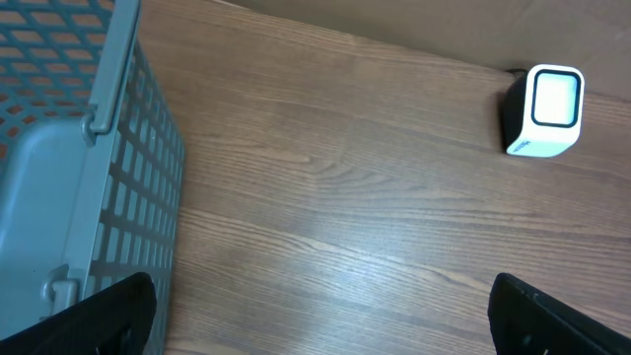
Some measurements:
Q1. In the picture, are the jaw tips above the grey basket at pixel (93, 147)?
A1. No

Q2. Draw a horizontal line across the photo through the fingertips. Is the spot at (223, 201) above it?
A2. Yes

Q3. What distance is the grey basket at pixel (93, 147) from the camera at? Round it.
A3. 21 cm

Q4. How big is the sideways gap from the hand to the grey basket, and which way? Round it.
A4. Left by 15 cm

